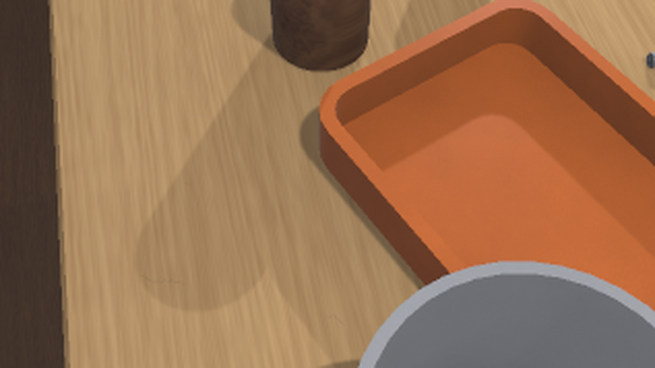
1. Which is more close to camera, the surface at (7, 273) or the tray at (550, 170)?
the tray at (550, 170)
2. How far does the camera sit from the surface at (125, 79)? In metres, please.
around 0.315m
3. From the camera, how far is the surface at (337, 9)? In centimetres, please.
around 29.2cm
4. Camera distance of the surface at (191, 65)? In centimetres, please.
around 32.0cm
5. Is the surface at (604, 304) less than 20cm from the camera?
yes
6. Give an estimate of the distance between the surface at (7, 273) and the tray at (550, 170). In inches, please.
around 47.9in
